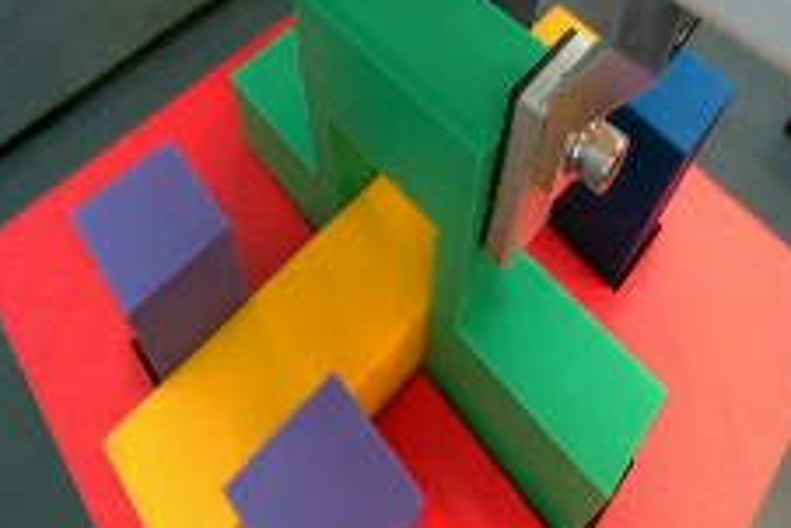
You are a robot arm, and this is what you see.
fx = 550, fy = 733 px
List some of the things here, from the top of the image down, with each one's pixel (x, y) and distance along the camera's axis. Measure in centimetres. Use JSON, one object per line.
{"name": "yellow block", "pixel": [558, 22], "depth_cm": 21.3}
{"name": "blue block", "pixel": [666, 127], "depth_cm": 15.6}
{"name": "purple block", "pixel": [166, 253], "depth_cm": 13.5}

